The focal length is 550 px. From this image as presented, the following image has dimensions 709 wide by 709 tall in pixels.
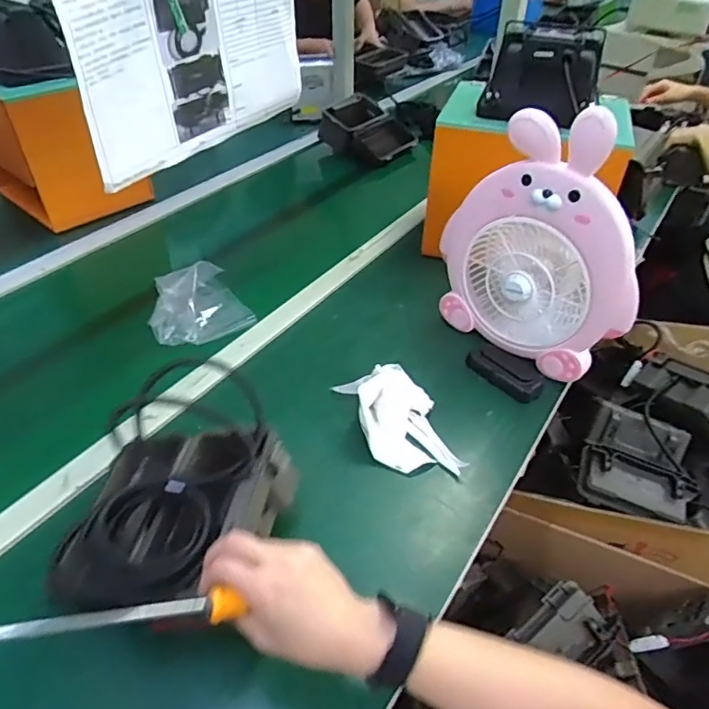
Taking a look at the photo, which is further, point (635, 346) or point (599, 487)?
point (635, 346)

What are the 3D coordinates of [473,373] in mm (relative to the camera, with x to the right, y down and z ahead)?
(168, 27, 766)

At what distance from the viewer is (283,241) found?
1832mm

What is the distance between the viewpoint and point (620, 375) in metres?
1.05

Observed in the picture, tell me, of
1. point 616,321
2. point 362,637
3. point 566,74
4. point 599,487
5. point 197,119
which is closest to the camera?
point 362,637

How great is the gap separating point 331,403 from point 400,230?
438 mm

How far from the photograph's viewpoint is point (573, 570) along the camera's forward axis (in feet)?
2.91

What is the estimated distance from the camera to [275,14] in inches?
24.40

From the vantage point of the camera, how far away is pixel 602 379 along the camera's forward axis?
107.1cm

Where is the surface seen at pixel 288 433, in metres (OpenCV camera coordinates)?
(-0.081, 0.097, 0.671)

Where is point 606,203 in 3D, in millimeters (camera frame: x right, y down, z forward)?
(286, -171, 618)

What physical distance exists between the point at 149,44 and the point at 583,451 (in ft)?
2.75

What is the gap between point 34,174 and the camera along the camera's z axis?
949 millimetres

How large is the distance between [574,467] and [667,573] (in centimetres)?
19.8

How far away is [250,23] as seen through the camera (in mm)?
601

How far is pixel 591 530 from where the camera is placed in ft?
2.86

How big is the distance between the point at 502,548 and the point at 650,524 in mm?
234

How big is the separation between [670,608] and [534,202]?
2.095ft

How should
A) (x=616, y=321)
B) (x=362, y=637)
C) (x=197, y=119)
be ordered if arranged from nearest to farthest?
(x=362, y=637) < (x=197, y=119) < (x=616, y=321)

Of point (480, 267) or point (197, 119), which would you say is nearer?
point (197, 119)

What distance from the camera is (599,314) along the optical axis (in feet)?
2.24

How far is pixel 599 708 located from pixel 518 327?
1.643 feet
